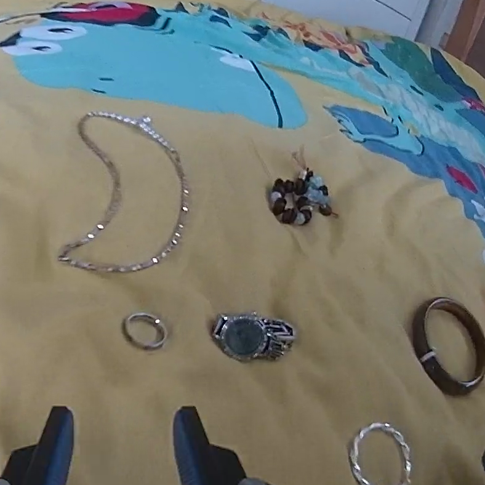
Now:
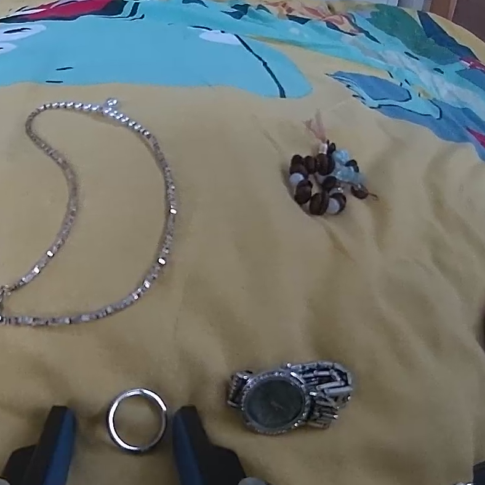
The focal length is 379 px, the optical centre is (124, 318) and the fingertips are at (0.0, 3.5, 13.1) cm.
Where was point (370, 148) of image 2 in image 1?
[343, 176]
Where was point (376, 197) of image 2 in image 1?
[337, 216]
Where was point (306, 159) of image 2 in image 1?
[286, 182]
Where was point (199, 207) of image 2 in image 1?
[203, 207]
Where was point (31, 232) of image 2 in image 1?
[86, 210]
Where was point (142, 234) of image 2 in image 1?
[163, 221]
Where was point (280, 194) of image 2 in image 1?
[262, 205]
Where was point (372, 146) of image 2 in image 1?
[345, 175]
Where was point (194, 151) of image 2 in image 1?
[204, 166]
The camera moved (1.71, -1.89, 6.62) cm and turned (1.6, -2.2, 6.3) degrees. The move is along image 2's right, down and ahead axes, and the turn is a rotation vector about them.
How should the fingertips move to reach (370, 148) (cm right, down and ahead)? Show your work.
In image 1: (343, 176)
Lens distortion: too large to triangulate
Depth by eye ≈ 19.5 cm
Right of the camera ≈ 16.5 cm
Down from the camera ≈ -11.4 cm
From the fingertips = (right, down, depth) - fingertips = (16.5, -11.4, 19.5) - (0.0, 3.5, 13.1) = (16.5, -14.9, 6.4) cm
Would closing now pinch that exact spot? no
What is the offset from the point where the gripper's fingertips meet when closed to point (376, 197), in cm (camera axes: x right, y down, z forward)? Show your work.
In image 1: (337, 216)
Lens distortion: too large to triangulate
Depth by eye ≈ 16.6 cm
Right of the camera ≈ 13.9 cm
Down from the camera ≈ -6.6 cm
From the fingertips = (right, down, depth) - fingertips = (13.9, -6.6, 16.6) - (0.0, 3.5, 13.1) = (13.9, -10.1, 3.5) cm
Would closing now pinch that exact spot? no
